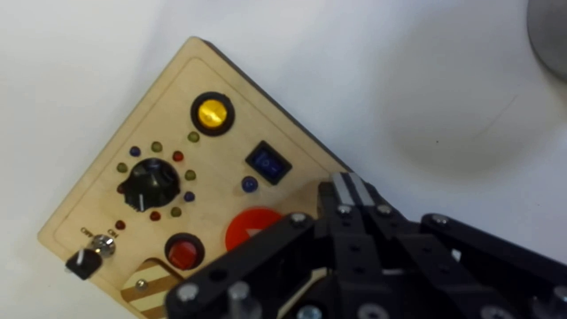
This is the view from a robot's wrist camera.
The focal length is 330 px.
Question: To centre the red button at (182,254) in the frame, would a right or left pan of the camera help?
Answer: left

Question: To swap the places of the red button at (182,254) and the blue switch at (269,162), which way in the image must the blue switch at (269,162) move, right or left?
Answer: left

